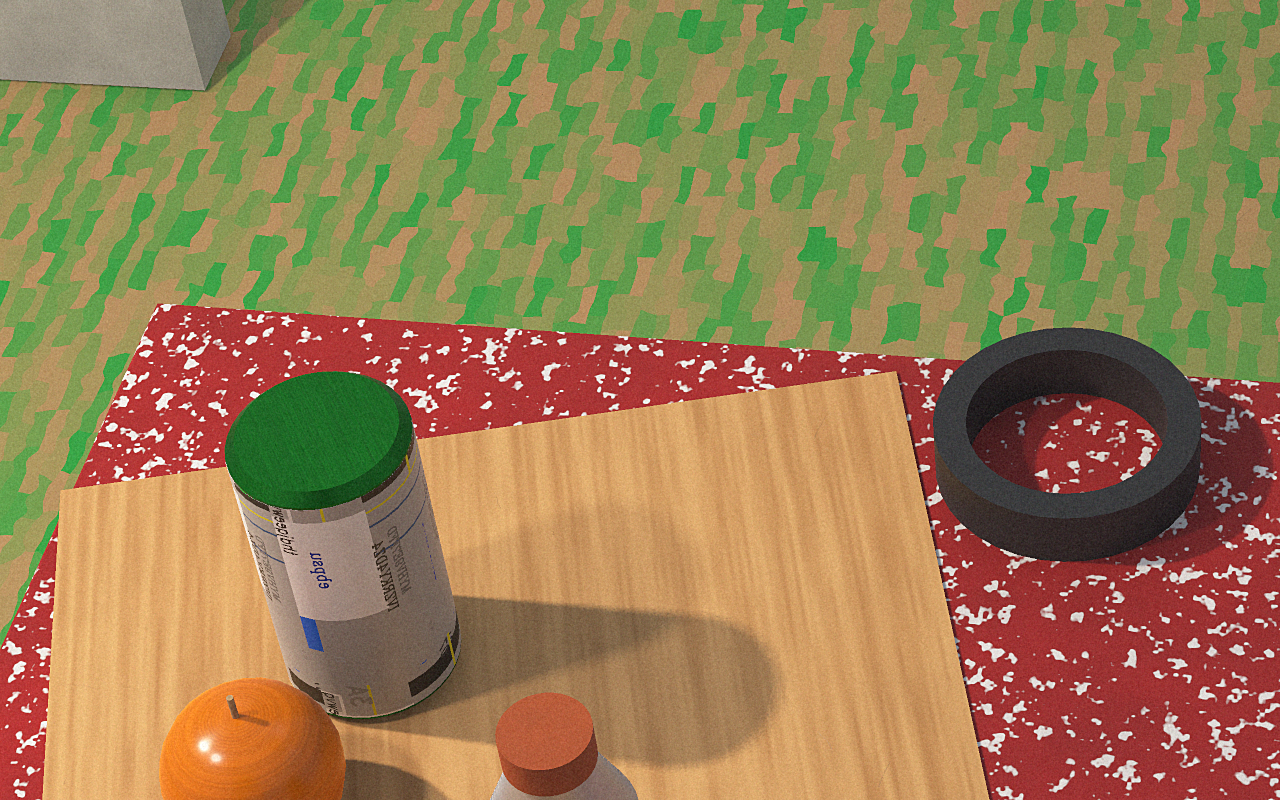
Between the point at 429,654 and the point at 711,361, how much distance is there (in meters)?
0.20

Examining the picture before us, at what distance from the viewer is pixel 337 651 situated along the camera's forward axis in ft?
3.61

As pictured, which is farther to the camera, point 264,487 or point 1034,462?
point 1034,462

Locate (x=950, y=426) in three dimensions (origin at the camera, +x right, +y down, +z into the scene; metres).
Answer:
(0.118, 0.010, 1.172)

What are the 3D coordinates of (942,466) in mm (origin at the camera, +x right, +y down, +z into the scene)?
(114, 25, 1164)

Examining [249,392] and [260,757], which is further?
[249,392]

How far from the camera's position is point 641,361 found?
4.101ft

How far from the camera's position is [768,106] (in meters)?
2.78

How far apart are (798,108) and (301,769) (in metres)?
1.78

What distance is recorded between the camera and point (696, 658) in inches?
44.66

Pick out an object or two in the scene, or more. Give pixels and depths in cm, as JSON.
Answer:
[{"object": "can", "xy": [345, 542], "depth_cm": 105.9}]

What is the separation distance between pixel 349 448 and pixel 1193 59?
1.84 metres

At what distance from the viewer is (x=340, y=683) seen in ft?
3.65

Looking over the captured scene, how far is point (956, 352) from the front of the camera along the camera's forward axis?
253.6cm

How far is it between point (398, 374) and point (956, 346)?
4.367 ft

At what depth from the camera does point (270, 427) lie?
1069 millimetres

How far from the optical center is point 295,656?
1.11 m
